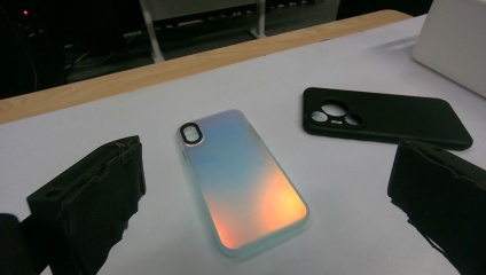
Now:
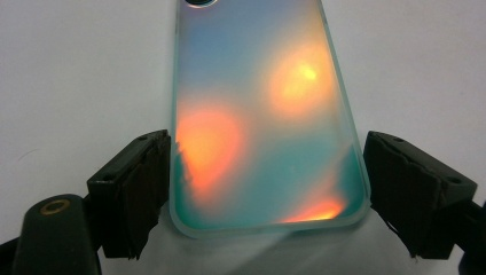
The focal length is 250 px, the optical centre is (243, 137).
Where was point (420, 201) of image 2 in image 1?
on the gripper
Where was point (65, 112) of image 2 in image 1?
out of view
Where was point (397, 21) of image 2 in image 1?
[397, 265]
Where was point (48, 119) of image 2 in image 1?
out of view
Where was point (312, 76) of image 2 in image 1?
out of view
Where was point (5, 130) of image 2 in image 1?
out of view
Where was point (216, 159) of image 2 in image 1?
out of view
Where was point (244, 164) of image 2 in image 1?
out of view
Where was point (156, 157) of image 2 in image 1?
on the gripper
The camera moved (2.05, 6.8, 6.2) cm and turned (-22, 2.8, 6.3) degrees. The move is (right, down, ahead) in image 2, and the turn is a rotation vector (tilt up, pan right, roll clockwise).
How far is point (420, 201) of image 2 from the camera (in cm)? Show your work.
In image 1: it moves with the camera, so can't triangulate
Depth ≈ 6.3 cm
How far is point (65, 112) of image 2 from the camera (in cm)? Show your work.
In image 1: out of view, so can't triangulate
Depth ≈ 11.7 cm
